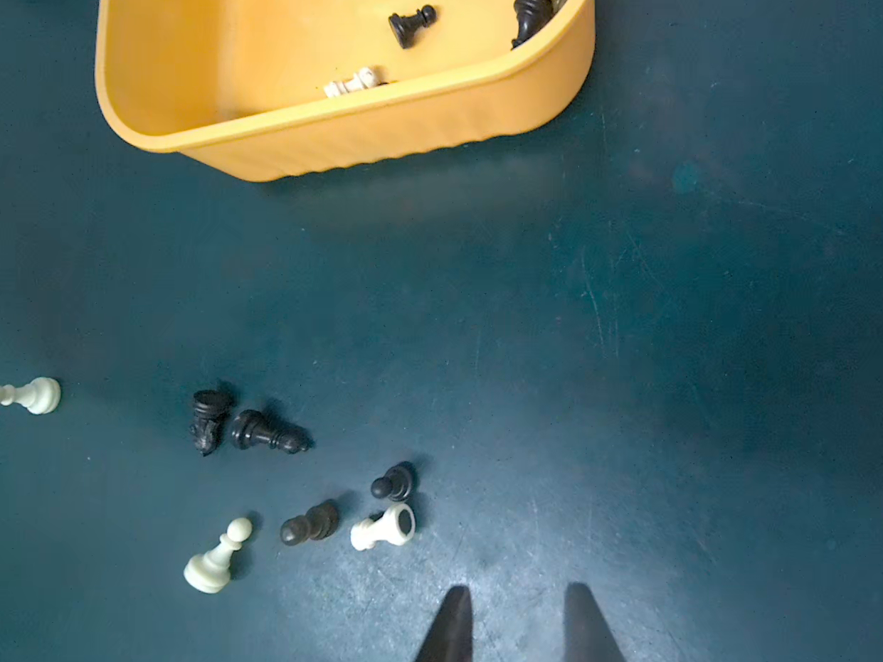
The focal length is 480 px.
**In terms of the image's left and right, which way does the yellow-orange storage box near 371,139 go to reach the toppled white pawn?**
Left

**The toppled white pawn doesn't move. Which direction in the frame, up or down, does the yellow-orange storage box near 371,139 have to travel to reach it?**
Down

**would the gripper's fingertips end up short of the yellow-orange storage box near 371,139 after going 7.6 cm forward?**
Yes

